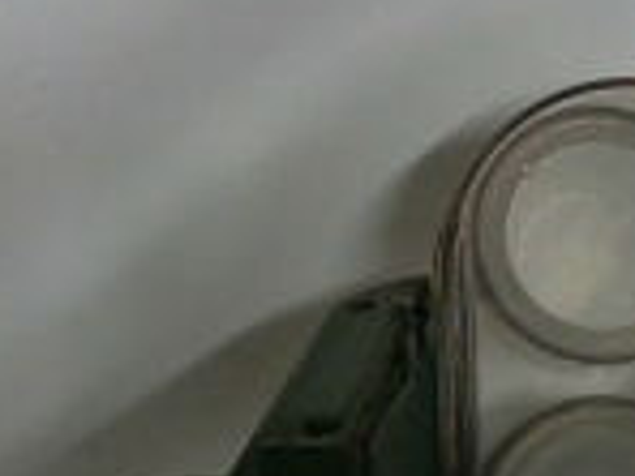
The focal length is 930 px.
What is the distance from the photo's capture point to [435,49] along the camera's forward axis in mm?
114

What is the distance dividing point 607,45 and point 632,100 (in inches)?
1.13

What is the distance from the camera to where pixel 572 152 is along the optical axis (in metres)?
0.08

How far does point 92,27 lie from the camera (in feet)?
0.39

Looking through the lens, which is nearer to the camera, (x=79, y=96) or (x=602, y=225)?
(x=602, y=225)

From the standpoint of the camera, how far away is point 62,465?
11.1 centimetres

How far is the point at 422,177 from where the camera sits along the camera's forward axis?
11.2 cm

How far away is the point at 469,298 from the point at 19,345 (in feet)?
0.18

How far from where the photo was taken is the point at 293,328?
0.11m

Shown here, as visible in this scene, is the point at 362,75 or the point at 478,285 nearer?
the point at 478,285

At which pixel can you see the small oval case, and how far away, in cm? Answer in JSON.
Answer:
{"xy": [632, 392], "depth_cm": 8.0}

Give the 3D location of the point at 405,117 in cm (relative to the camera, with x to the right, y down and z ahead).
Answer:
(1.1, -1.4, 11.3)

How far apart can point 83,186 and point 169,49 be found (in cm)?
1.9

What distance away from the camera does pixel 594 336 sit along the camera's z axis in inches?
3.16

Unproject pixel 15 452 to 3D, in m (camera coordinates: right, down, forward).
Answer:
(-0.032, 0.024, 0.112)

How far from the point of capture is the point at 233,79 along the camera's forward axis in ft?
0.38

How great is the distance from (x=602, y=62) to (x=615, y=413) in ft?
0.17

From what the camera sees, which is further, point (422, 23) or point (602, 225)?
point (422, 23)
